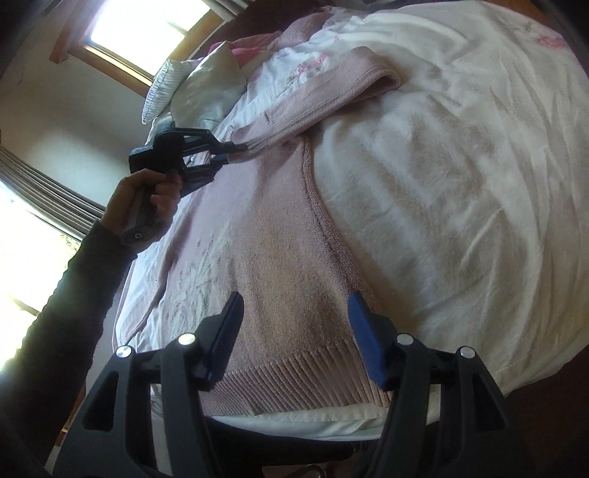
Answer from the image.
between the surface at (124, 106) and the surface at (352, 236) which is further from camera The surface at (124, 106)
Give me the depth of the surface at (307, 118). Approximately 31.6 cm
Please report the distance between the lens and the surface at (310, 227). Approximately 23.2 cm
